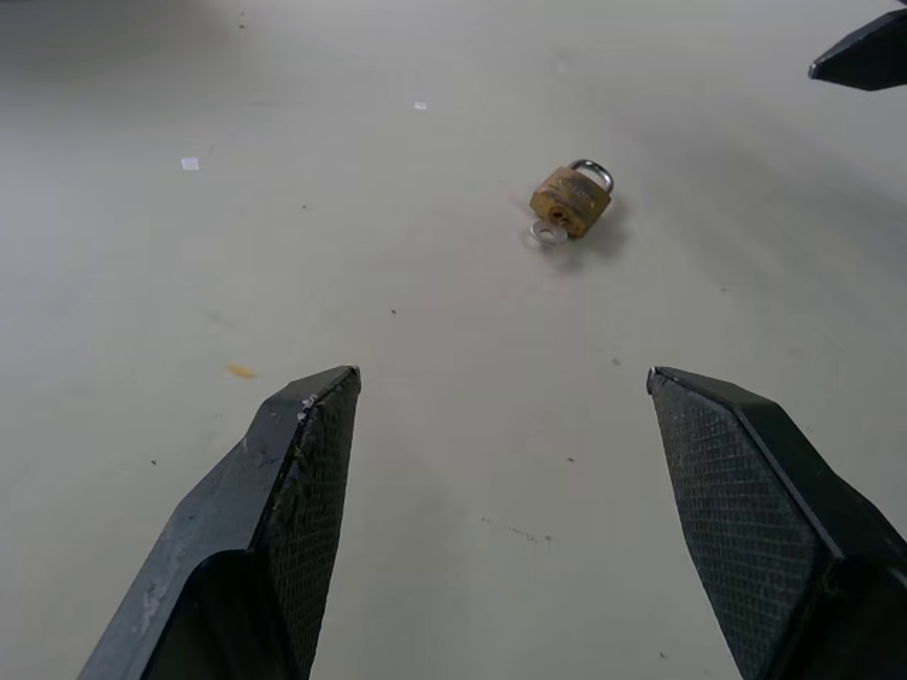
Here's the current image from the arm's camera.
Tell me the width of the brass padlock in the real world. 0.024 meters
